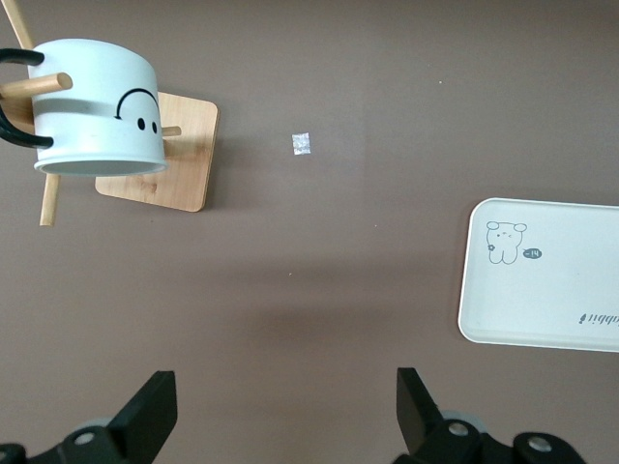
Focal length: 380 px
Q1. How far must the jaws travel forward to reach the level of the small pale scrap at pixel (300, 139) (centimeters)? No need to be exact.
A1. 40 cm

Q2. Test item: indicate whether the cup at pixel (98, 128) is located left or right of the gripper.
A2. Left

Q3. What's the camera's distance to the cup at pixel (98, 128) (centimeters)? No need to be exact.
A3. 27 cm

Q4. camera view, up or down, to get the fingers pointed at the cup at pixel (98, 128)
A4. Up

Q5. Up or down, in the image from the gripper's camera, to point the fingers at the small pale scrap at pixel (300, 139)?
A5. Up

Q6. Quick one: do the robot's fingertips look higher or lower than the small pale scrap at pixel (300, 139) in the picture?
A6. Lower

